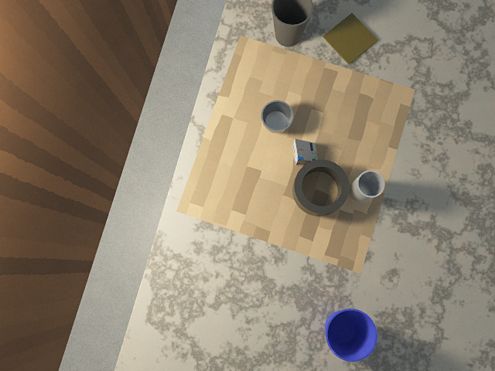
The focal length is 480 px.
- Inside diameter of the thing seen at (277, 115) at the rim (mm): 57
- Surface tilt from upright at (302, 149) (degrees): 39
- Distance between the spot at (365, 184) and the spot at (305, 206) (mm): 140
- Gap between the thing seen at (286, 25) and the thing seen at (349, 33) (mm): 45
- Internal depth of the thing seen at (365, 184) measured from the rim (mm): 81
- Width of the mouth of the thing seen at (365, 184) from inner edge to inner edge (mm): 45
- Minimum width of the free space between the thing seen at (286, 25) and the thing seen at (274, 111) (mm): 130
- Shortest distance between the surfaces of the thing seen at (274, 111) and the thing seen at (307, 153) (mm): 27
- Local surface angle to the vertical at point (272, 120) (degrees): 90
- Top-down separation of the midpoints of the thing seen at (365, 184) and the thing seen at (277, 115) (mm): 219
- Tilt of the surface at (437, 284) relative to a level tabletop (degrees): 0
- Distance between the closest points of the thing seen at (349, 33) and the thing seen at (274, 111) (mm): 168
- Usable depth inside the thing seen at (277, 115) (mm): 39
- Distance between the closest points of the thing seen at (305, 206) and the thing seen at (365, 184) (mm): 7
